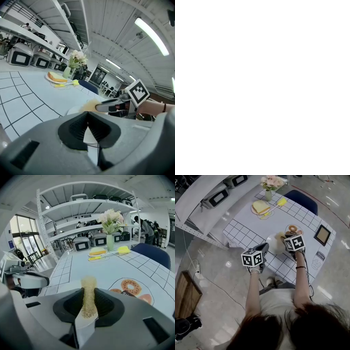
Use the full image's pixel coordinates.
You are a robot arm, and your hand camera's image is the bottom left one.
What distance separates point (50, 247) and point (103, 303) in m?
0.872

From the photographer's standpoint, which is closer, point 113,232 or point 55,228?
point 113,232

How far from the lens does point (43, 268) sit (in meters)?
1.667

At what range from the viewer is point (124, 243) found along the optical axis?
0.986m

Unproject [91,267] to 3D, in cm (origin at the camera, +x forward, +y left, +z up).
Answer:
(26.4, -2.0, -2.6)

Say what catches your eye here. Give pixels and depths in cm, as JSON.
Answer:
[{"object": "sponge", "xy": [89, 283], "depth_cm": 10.7}]

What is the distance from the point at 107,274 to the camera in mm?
199

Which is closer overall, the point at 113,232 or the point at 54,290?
the point at 54,290

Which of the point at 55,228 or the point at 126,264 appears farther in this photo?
the point at 55,228

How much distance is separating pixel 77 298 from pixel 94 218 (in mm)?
5823

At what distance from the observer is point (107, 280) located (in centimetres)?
17.5

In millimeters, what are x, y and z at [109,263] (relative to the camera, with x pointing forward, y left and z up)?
(256, -116, -4)

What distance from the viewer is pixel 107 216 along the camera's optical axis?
21.9cm

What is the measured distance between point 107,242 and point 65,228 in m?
5.188

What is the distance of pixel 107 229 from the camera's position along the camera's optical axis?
0.985 feet

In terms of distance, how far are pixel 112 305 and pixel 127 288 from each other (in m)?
0.122

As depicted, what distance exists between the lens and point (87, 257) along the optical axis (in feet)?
1.263

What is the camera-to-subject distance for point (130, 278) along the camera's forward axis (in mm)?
147
